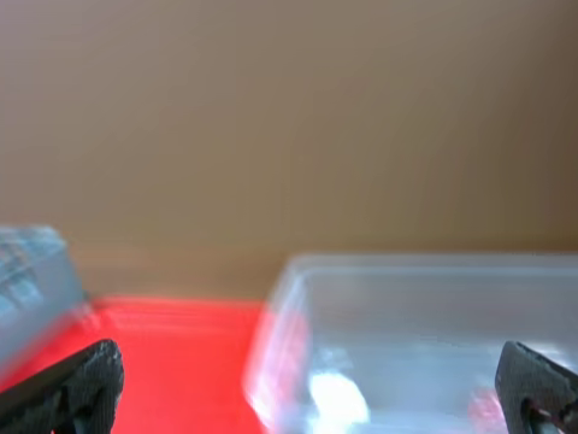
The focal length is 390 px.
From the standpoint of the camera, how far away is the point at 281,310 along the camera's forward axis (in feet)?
0.99

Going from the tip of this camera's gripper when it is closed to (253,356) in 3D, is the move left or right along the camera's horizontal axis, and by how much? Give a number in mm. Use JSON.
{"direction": "left", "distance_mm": 40}

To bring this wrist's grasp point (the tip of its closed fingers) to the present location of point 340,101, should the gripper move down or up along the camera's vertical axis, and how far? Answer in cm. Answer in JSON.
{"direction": "up", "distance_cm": 19.8}

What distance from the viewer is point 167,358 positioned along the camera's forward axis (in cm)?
41.0

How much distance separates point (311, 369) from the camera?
0.37 m

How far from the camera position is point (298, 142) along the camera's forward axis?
58.2cm

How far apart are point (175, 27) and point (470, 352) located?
548 millimetres

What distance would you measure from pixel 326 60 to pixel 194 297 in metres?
0.37

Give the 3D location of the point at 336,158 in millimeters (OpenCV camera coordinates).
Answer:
(72, -87, 581)

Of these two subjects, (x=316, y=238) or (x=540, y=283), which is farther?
(x=316, y=238)

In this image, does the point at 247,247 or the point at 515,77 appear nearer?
the point at 515,77

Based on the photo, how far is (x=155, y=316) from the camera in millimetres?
482

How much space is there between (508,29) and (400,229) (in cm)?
30.8

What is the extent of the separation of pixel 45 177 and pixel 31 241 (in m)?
0.18

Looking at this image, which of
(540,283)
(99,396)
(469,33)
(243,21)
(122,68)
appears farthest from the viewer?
(122,68)

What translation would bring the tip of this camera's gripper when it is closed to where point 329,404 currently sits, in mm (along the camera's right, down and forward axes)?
(27, 112, 209)

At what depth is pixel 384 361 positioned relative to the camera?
368 mm

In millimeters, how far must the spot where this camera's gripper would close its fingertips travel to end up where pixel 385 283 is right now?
276

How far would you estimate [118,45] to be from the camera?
1.873 ft

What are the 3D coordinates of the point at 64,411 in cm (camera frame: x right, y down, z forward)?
(-4.2, 3.7, 7.6)

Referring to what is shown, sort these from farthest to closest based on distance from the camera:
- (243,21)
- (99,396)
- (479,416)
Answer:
(243,21) → (479,416) → (99,396)

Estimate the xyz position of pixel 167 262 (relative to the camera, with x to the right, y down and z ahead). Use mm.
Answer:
(-190, 72, 630)

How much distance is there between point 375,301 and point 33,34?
2.015ft

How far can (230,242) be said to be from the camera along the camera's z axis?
0.66 meters

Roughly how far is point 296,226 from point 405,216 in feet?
0.56

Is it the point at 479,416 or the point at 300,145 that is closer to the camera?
the point at 479,416

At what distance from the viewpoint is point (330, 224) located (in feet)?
2.04
